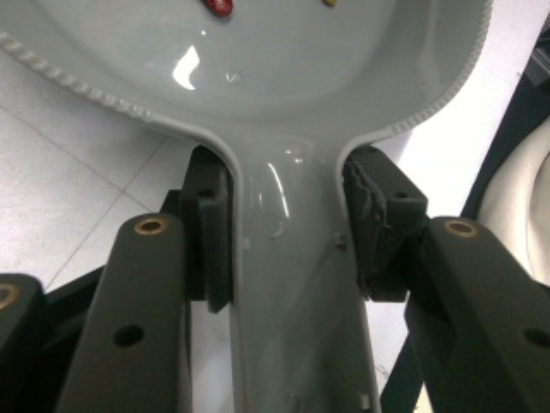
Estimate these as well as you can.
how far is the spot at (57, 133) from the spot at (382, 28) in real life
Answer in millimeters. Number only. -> 115
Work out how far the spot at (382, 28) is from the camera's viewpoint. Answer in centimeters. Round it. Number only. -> 14
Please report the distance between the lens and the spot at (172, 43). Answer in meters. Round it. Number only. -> 0.11
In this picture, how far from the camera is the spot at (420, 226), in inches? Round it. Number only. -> 3
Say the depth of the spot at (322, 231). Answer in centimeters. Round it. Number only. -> 9
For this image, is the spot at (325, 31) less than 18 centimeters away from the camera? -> Yes.
